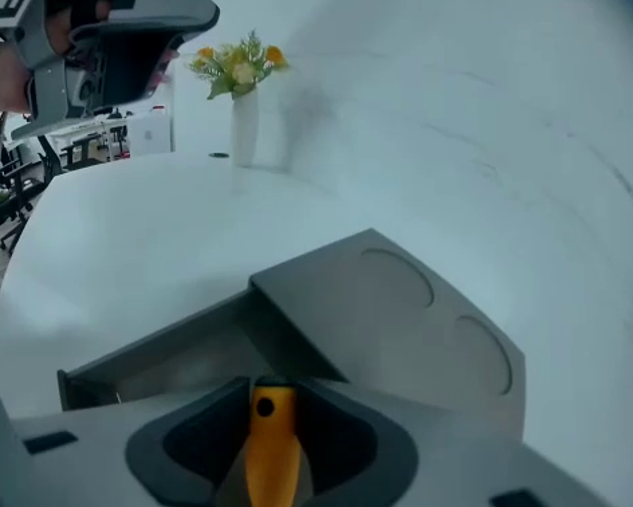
Prompt: How far away from the viewer does the spot at (227, 157) sit? (Unit: centimeters) A rough figure will do.
Response: Somewhere near 54 cm.

Prompt: how much behind the spot at (146, 203) is the spot at (215, 146)
(Unit: centimeters) A rough figure will do.
Response: It's 47 cm farther away.

Prompt: Give the depth of the spot at (291, 407) relative to the camera. (Unit: centimeters) A rough figure will do.
Response: Roughly 8 cm.

